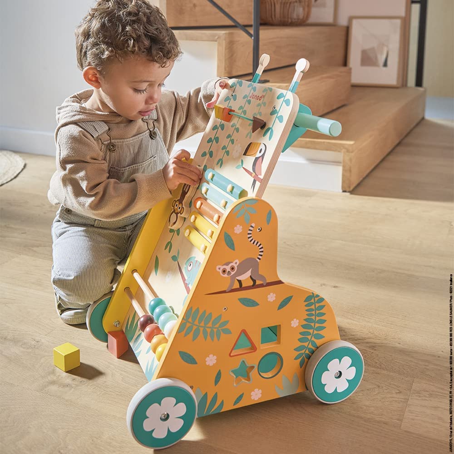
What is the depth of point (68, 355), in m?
0.985
